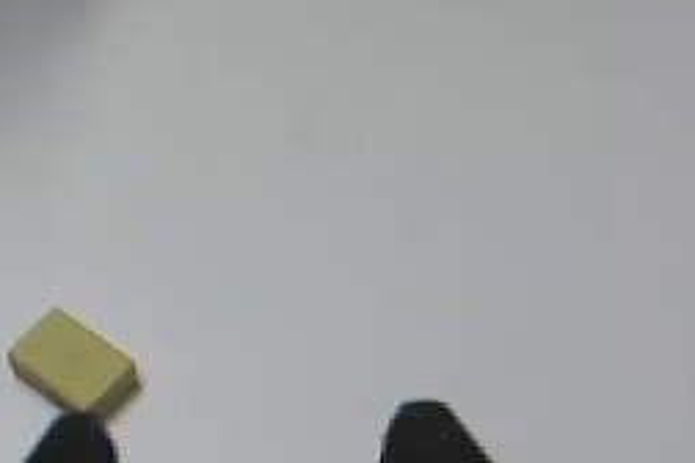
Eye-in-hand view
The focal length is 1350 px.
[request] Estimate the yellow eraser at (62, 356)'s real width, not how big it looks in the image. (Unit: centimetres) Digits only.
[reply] 2.2
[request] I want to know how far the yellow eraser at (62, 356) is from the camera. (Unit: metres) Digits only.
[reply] 0.383
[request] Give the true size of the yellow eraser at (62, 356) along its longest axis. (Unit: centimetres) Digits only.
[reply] 3.4
